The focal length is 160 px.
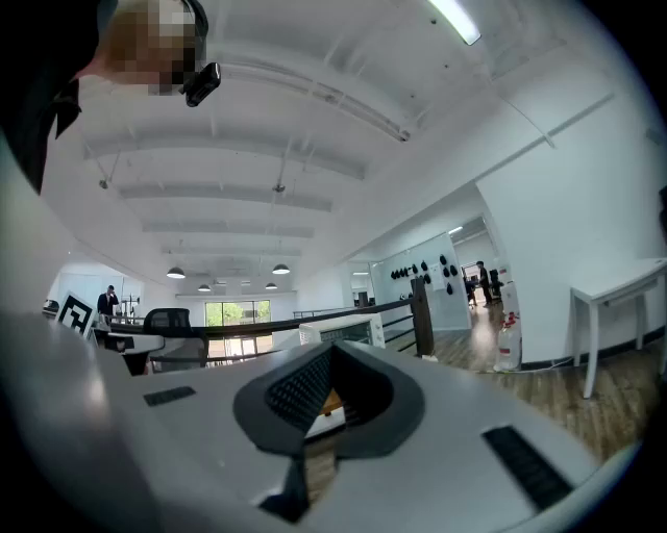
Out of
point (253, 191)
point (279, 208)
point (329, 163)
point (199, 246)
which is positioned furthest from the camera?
point (199, 246)

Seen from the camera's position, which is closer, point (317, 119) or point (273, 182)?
point (317, 119)

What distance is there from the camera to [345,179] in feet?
10.198

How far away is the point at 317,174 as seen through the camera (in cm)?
298.5

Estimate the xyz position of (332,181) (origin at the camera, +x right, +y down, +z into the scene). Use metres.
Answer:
(0.008, -1.816, 3.250)

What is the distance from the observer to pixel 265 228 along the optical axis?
14.822 ft

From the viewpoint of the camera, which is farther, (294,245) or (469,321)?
(294,245)

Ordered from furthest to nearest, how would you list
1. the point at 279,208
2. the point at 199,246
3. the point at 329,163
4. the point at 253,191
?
the point at 199,246, the point at 279,208, the point at 253,191, the point at 329,163

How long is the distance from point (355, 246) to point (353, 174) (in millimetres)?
1487

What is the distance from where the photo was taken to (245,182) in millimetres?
2891

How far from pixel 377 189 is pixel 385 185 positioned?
0.188 metres

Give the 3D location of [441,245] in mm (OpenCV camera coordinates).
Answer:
(2685, -455, 3424)

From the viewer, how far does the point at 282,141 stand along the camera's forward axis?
2.135m

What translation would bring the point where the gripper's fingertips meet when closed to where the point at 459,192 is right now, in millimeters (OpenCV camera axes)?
(1586, -948, 1446)

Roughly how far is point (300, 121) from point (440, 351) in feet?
14.045

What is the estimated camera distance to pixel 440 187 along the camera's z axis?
5.531 ft

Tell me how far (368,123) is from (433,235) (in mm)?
3040

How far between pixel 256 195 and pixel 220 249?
9.391 ft

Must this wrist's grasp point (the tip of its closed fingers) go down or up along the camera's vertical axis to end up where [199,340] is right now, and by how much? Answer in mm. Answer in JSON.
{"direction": "down", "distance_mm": 400}

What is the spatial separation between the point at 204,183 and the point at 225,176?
55.6cm

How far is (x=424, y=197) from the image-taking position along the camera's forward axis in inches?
74.67

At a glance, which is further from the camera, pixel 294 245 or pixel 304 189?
pixel 294 245

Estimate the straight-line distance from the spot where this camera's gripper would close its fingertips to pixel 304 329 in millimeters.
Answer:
742

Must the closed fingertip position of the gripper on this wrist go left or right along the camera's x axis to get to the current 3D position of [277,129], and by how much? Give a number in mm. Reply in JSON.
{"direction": "left", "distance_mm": 837}

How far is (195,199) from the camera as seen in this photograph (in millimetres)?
2786

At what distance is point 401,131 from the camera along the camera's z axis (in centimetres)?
186.5

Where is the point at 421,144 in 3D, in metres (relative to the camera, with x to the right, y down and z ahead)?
(1.334, -1.795, 1.838)
